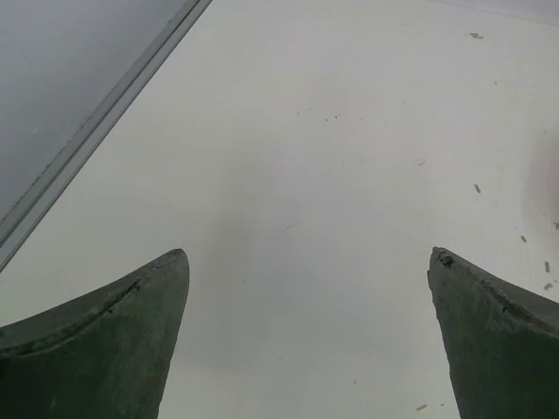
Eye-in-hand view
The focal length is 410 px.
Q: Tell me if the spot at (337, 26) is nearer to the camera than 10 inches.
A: No.
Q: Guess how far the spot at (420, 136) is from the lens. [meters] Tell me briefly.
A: The spot at (420, 136) has a depth from the camera of 0.329 meters.
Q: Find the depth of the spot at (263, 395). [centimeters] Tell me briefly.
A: The camera sees the spot at (263, 395) at a depth of 21.6 centimeters.
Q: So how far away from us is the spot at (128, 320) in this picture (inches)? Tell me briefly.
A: Seen from the camera, the spot at (128, 320) lies at a depth of 4.1 inches.
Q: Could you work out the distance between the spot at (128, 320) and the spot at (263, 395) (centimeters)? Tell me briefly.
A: The estimated distance from the spot at (263, 395) to the spot at (128, 320) is 13.6 centimeters.
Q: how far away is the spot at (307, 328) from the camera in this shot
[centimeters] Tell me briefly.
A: The spot at (307, 328) is at a depth of 23.7 centimeters.
